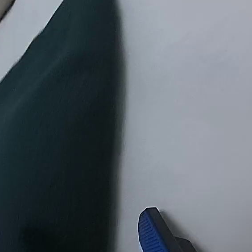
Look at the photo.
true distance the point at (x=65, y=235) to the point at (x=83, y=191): 2.5 centimeters.
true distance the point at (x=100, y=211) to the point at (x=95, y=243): 1.7 centimeters.
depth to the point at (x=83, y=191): 13.2 centimeters.
